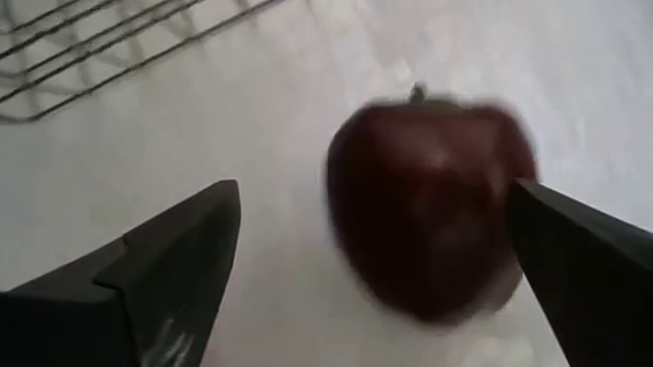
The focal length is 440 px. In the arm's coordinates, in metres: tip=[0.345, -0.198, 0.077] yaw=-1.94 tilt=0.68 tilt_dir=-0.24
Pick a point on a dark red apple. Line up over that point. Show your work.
Dark red apple: pixel (428, 205)
Going straight down, the gripper lands at: (379, 214)
Error right in the picture: about 0.015 m
Error up in the picture: about 0.001 m
Picture right, in the arm's axes = (cos(yaw), sin(yaw)) = (cos(-1.94), sin(-1.94)) = (-0.361, -0.933)
Picture up, in the arm's axes = (-sin(yaw), cos(yaw)) = (0.933, -0.361)
Move = error right * picture right + error up * picture up = 0.015 * (-0.361, -0.933) + 0.001 * (0.933, -0.361) = (-0.004, -0.014) m
Goal = tip + move = (0.345, -0.198) + (-0.004, -0.014) = (0.341, -0.212) m
Distance to move = sqrt((-0.004)^2 + (-0.014)^2) = 0.015 m
Lined up to begin with (within 0.02 m)? 0.015 < 0.02, so yes
